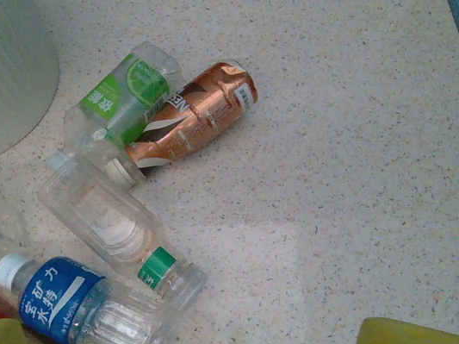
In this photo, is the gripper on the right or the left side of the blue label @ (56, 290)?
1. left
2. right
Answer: 2.
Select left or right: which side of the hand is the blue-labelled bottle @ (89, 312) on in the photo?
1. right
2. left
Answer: 2.
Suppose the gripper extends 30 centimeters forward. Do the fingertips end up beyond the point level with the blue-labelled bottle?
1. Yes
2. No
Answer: 1.
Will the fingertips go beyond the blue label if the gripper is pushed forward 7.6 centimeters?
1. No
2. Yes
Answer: 1.
